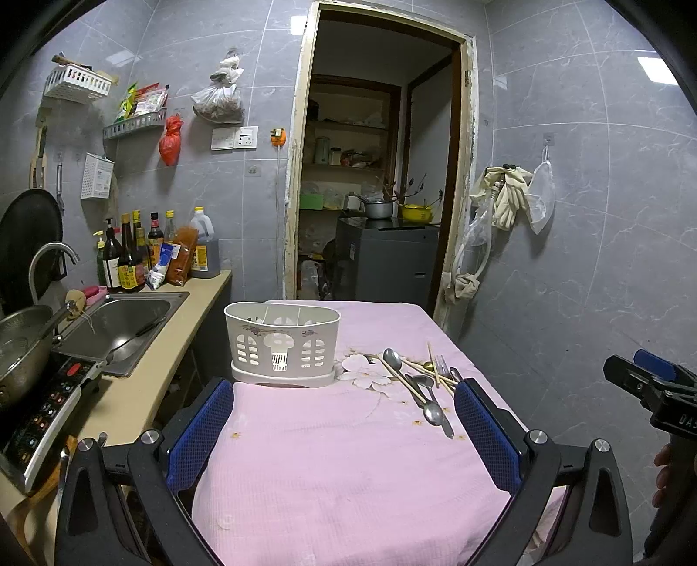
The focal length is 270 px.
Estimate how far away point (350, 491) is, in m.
0.264
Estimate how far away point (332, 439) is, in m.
0.343
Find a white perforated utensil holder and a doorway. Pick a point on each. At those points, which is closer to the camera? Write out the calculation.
White perforated utensil holder: pixel (279, 345), depth ≈ 40.1 cm
Doorway: pixel (417, 140), depth ≈ 167.3 cm
Comparison: 40.1 < 167.3
Closer: white perforated utensil holder
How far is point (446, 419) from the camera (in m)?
0.383
